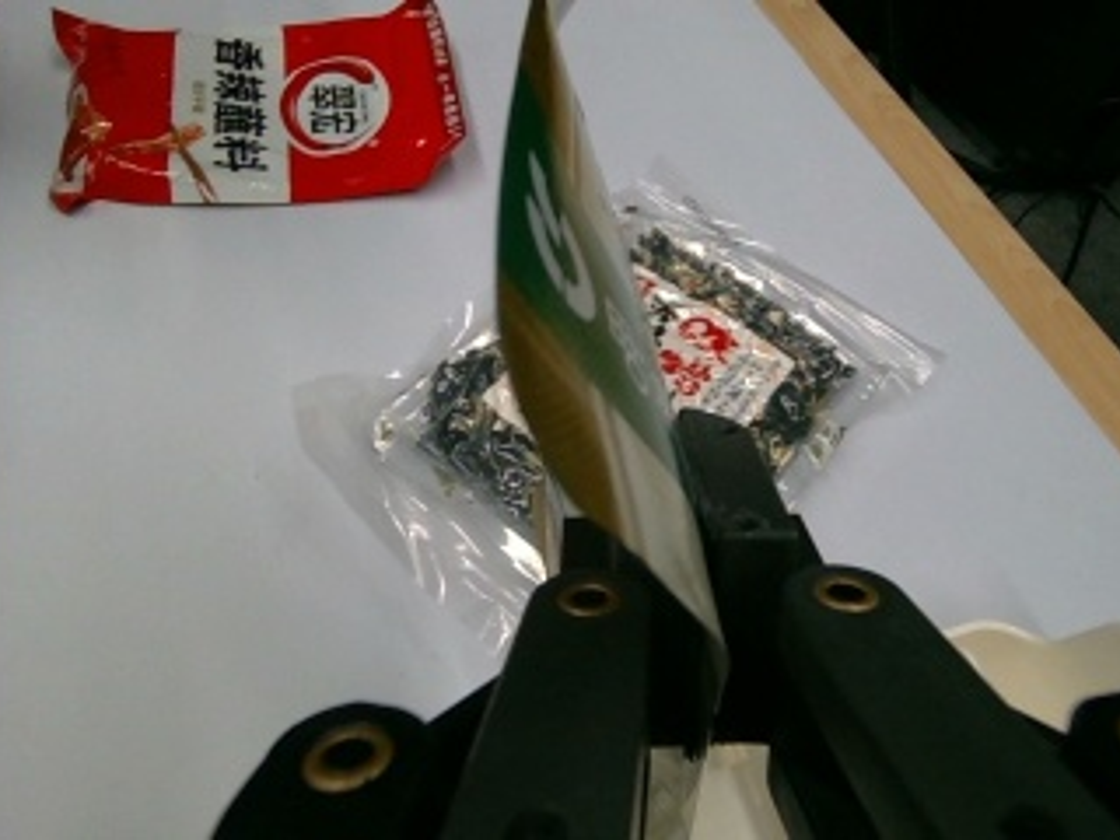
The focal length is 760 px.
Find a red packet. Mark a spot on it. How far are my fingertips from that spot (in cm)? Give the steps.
Where the fingertips would meet: pixel (668, 464), depth ≈ 11.2 cm
Red packet: pixel (302, 113), depth ≈ 44.4 cm
Forward = object depth - fingertip depth = 44.4 - 11.2 = 33.2 cm
Right of the fingertips ≈ -18.7 cm
Down from the fingertips ≈ -18.6 cm
Distance = √(forward² + right² + down²) = √(33.2² + (-18.7)² + (-18.6)²) = 42.4 cm
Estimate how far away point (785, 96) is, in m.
0.519
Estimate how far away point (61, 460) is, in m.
0.317
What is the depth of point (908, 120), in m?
0.543
